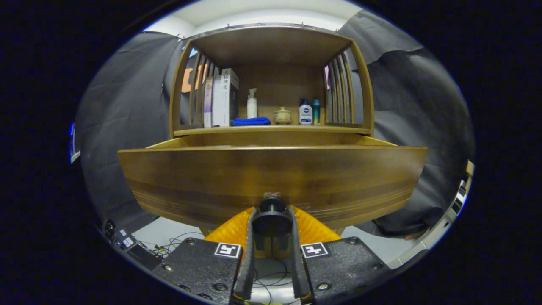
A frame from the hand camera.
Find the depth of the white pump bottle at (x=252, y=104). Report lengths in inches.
22.8 in
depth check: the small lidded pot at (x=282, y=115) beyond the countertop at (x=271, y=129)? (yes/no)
Yes
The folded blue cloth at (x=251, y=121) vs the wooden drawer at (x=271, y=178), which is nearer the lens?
The wooden drawer
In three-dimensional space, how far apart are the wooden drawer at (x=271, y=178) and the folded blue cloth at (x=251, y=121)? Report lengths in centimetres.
41.2 cm
